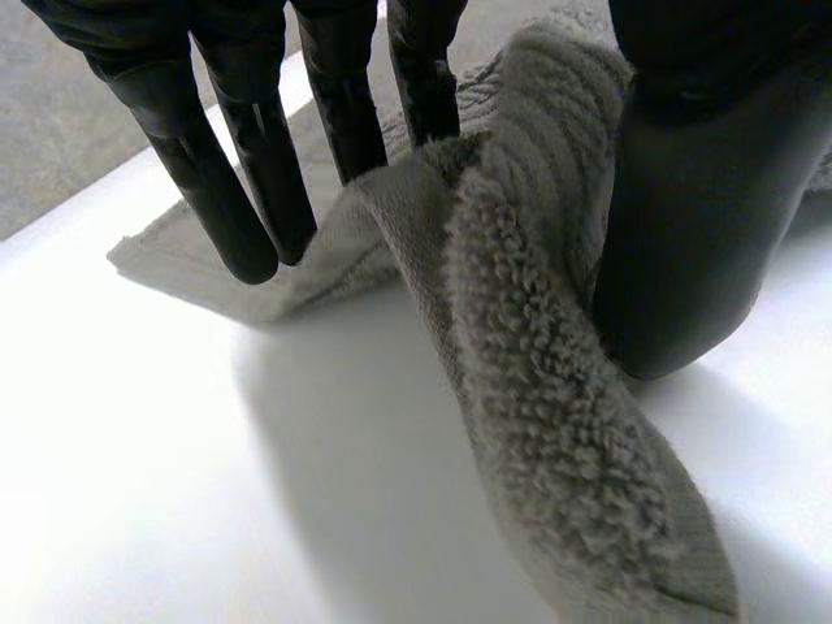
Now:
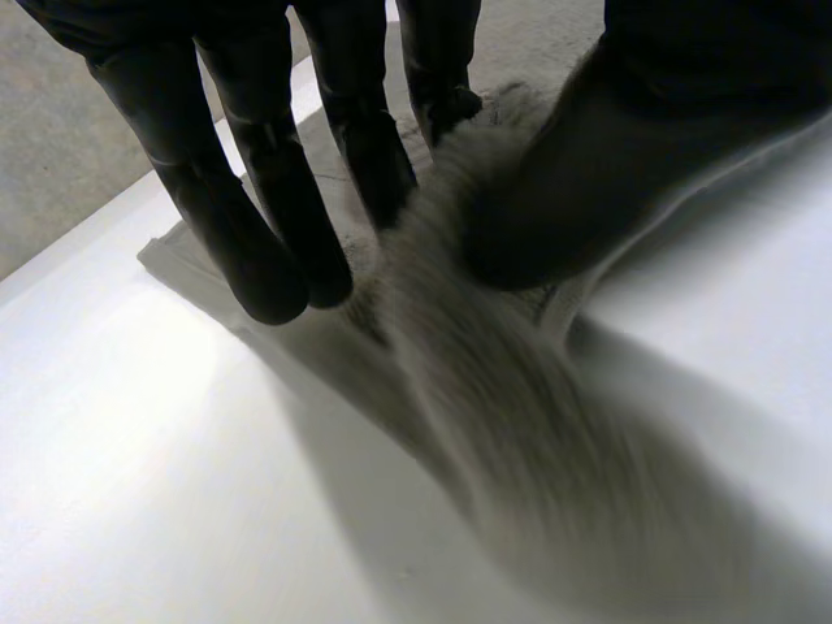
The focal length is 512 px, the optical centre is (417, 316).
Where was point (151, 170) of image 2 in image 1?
[121, 165]
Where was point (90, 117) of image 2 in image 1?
[53, 106]
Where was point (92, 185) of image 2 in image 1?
[53, 179]
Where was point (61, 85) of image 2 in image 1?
[21, 69]
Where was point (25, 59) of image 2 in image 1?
out of view
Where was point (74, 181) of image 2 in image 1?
[32, 174]
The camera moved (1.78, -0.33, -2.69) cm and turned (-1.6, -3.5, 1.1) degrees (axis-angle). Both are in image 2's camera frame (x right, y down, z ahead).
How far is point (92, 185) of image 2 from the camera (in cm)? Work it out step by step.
Match in image 1: (53, 179)
Lens distortion: small
With the camera's turn undone = (53, 179) rotated by (1.6, 3.5, -1.1) degrees = (93, 176)
Disparity in y = 176 - 185 = -9 px, too small to triangulate
Depth by eye ≈ 61.5 cm
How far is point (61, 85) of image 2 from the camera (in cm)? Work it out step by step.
Match in image 1: (21, 69)
Lens distortion: small
With the camera's turn undone = (21, 69) rotated by (1.6, 3.5, -1.1) degrees = (59, 70)
Disparity in y = 70 - 85 = -15 px
Pixels from centre = 70 - 316 = -246 px
Depth = (focal length · move down - pixels from centre · move ahead) / disparity = (512 · (-0.33) - (-246) · (-2.69)) / (-15) = (-168.96 - 661.74) / (-15) = -830.7 / (-15) = 55.4 cm
